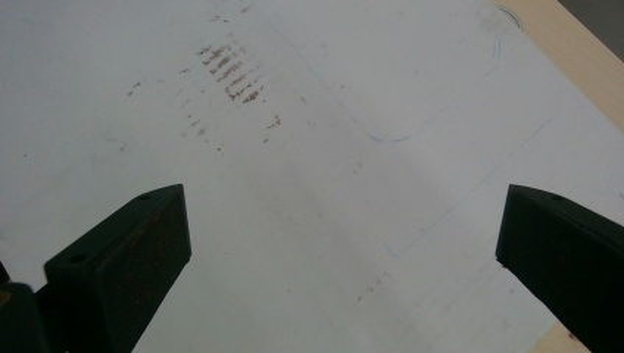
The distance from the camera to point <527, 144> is 29.9cm.
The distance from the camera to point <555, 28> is 34.6cm.
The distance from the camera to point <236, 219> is 26.8cm.
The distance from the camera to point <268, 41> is 30.8cm.
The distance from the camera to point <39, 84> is 28.6cm.
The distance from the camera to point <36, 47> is 29.4cm.
